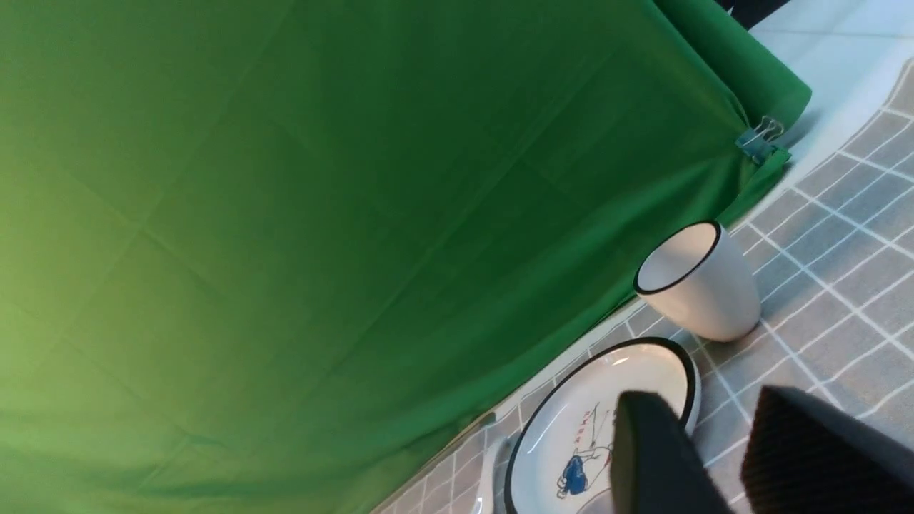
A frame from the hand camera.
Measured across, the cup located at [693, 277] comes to 9 cm.
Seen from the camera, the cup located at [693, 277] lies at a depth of 46 cm.
